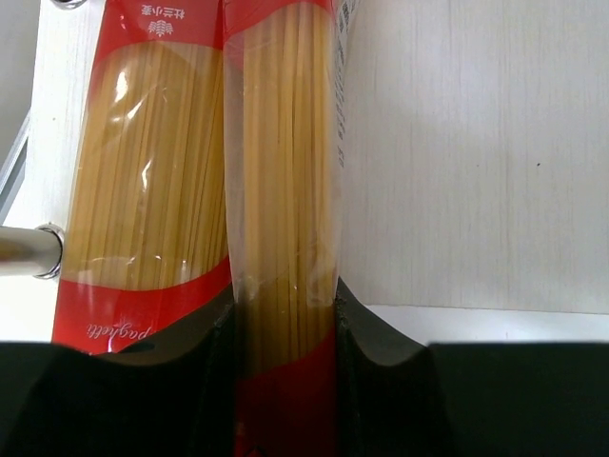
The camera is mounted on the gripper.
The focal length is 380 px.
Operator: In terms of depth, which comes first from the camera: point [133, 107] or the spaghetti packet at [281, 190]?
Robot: the spaghetti packet at [281, 190]
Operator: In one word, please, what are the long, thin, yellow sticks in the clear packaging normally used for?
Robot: Eating
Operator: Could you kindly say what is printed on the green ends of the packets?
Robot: The ends are red, not green.
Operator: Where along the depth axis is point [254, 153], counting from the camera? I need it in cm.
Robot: 10.8 cm
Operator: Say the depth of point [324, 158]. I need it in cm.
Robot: 10.8 cm
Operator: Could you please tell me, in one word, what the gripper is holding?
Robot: Spaghetti
